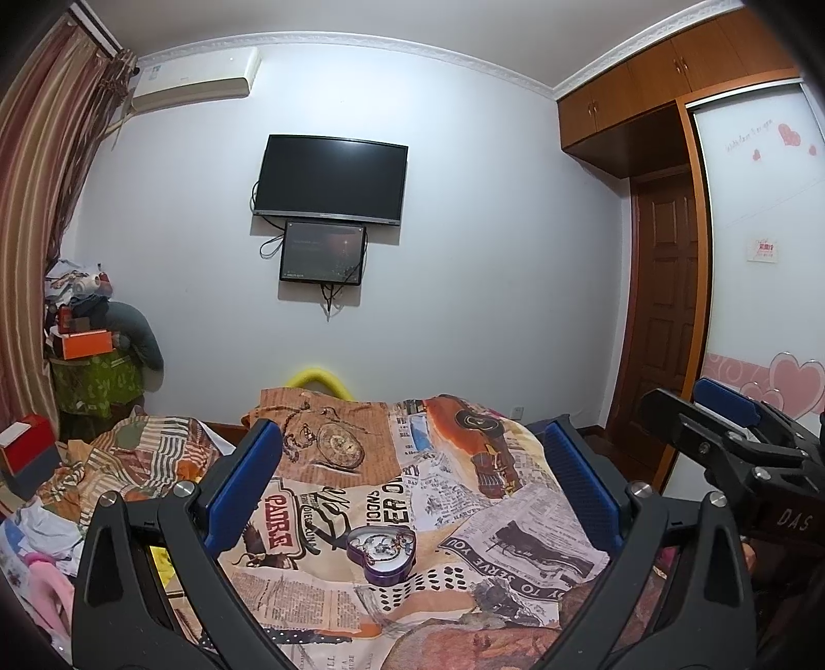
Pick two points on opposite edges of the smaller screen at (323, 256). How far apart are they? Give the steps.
Physical size ≈ 29.7 cm
Opposite edges: (321, 285), (326, 223)
Size in pixels = √((326 - 321)² + (285 - 223)²) = 62 px
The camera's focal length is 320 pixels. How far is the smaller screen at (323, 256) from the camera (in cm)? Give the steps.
Distance from the camera = focal length × physical size / size in pixels = 320 × 29.7 / 62 = 153.3 cm
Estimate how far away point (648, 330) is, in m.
1.75
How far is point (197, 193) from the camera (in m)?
1.28
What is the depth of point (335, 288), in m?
1.54
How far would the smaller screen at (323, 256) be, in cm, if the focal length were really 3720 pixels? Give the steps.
Distance from the camera = focal length × physical size / size in pixels = 3720 × 29.7 / 62 = 1782.0 cm
